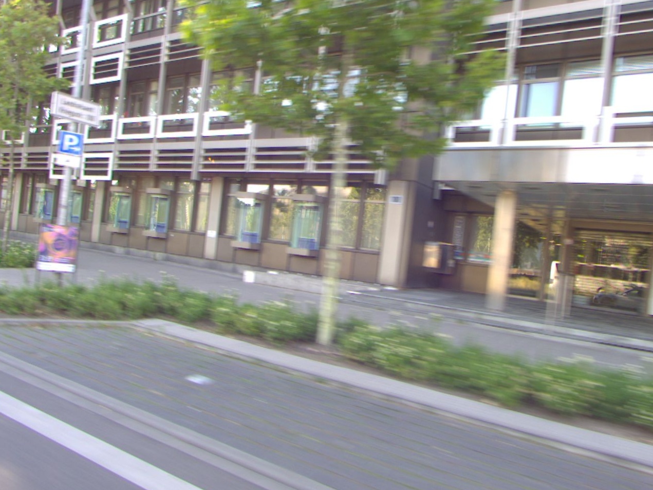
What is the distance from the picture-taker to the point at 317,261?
16379mm

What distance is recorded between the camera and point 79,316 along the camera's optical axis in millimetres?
7986

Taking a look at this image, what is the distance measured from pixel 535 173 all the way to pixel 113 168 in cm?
1707

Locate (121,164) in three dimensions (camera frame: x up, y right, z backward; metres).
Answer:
(3.10, -8.25, -20.63)

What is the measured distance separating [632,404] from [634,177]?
16.7 feet

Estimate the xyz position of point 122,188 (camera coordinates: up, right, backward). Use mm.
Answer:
(2300, -8680, -21715)

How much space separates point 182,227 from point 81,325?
13330 millimetres

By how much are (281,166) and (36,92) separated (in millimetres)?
7375

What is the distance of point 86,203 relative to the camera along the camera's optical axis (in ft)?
79.1

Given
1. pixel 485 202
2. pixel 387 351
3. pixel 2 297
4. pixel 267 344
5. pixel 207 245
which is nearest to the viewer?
pixel 387 351

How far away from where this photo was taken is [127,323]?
306 inches

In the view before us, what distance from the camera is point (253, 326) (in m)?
7.49

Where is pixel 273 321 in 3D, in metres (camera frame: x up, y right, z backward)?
(-1.07, -0.77, -7.30)

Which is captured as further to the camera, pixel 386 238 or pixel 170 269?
pixel 170 269

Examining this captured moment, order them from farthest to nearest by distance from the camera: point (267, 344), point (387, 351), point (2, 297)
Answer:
point (2, 297)
point (267, 344)
point (387, 351)

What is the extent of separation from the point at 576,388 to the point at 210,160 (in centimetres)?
1657

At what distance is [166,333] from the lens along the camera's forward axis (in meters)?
7.29

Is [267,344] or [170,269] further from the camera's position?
[170,269]

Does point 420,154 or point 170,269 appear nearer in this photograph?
point 420,154

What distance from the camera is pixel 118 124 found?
21.0 meters

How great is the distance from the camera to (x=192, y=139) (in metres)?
20.0

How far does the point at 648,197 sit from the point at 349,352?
7.22 m

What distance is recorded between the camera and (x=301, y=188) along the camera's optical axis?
17196 millimetres
